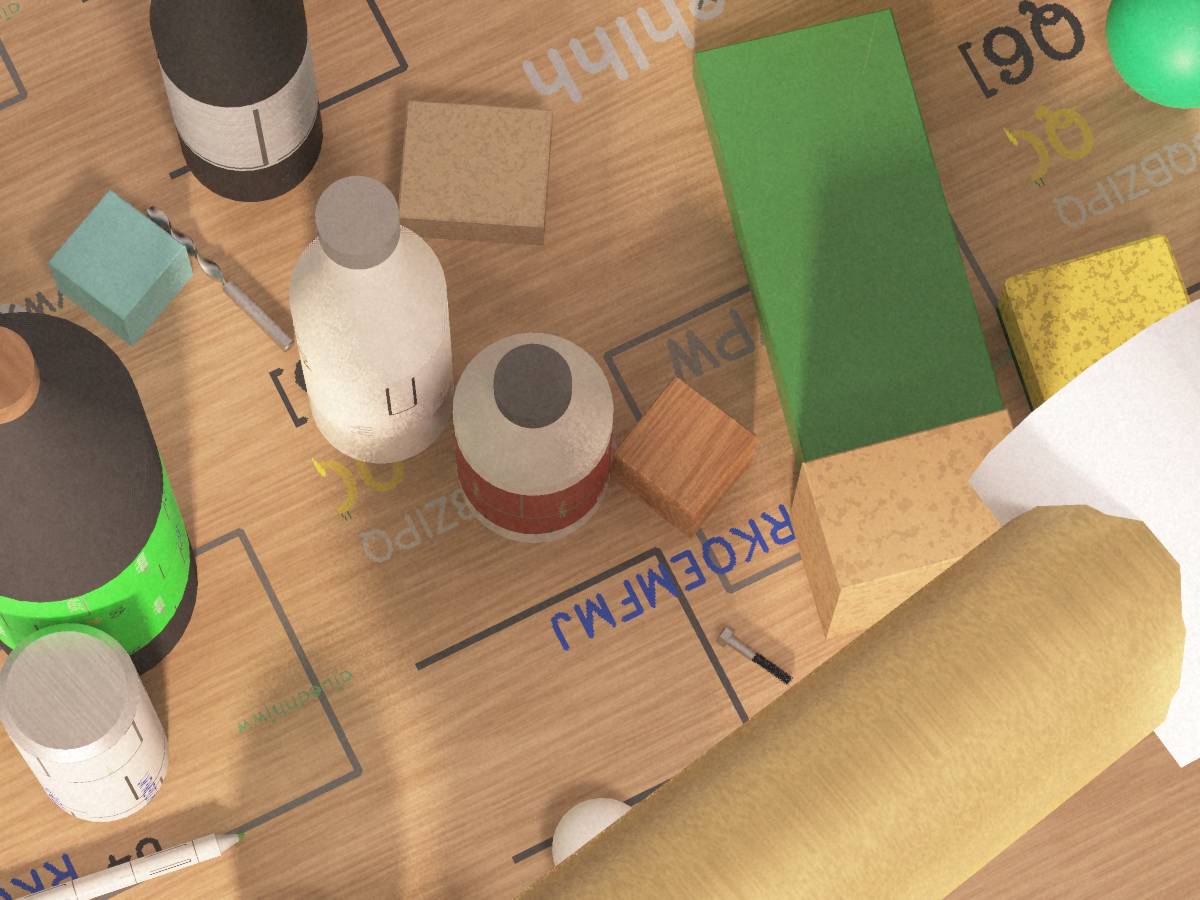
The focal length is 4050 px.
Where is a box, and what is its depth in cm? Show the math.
Pixel: (845, 235)
Edges: (790, 31), (900, 436)
Size in pixels = √((900 - 790)² + (436 - 31)²) = 420 px
Physical size ≈ 18.0 cm
Distance from the camera = focal length × physical size / size in pixels = 4050 × 18.0 / 420 = 173.6 cm
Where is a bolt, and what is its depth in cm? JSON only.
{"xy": [752, 654], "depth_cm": 164.1}
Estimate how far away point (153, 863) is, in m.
1.613
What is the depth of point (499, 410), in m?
1.556
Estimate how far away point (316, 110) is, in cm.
166.2
